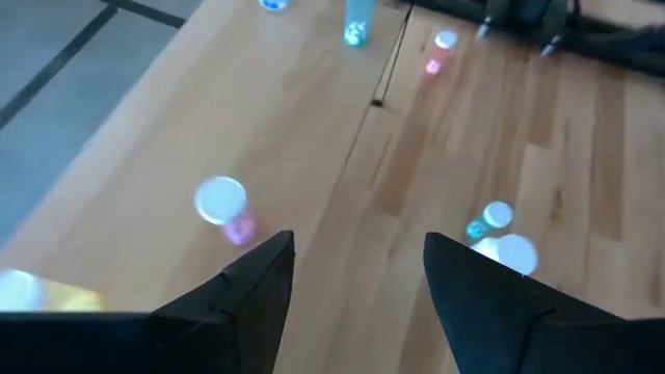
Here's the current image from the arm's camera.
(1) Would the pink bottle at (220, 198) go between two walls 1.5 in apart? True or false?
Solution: true
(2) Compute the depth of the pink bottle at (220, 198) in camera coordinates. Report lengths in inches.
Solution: 7.3
